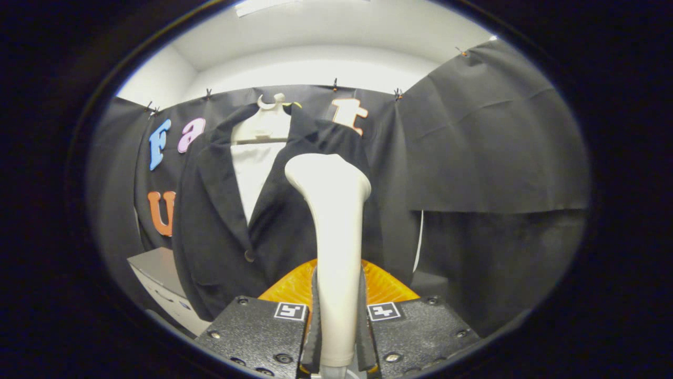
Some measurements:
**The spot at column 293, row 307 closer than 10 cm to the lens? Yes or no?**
yes

